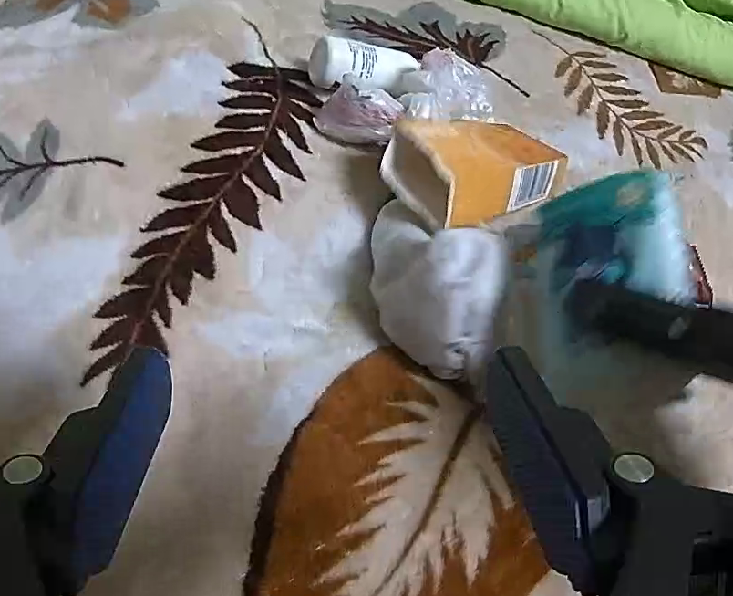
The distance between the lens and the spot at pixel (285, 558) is 16.8 centimetres.
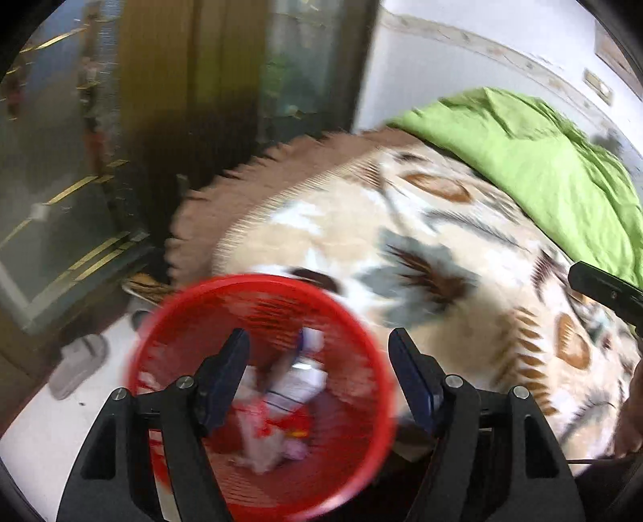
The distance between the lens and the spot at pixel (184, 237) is 31.7 centimetres.
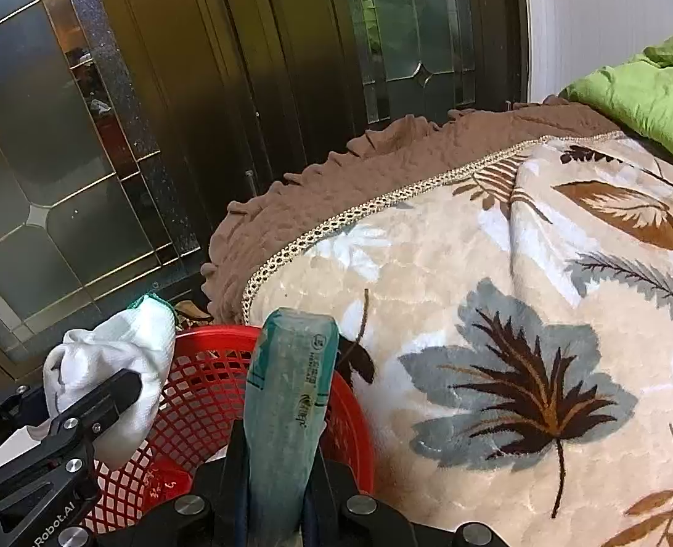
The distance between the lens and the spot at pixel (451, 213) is 30.7 centimetres.
